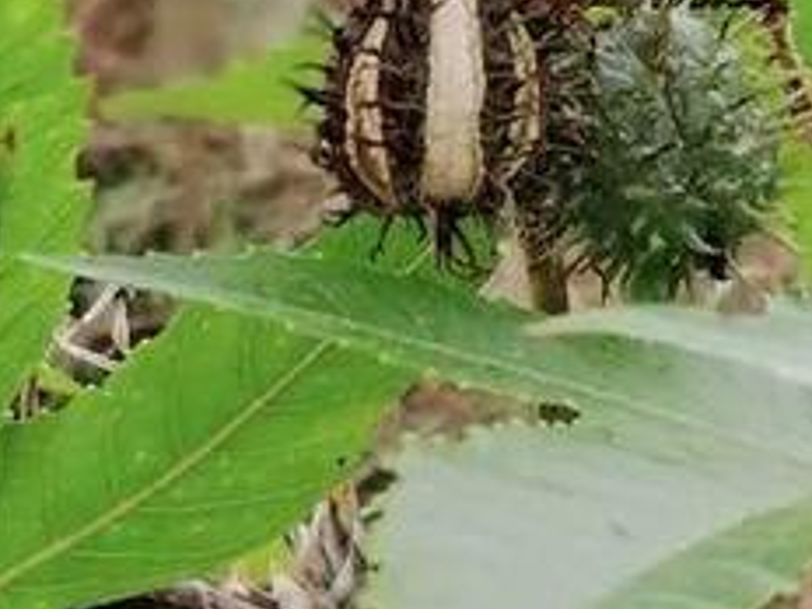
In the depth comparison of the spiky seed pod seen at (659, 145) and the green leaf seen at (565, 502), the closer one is the green leaf.
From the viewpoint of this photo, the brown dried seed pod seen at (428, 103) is 36 centimetres away.
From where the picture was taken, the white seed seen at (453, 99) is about 36 centimetres away.
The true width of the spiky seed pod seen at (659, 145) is 2 centimetres.
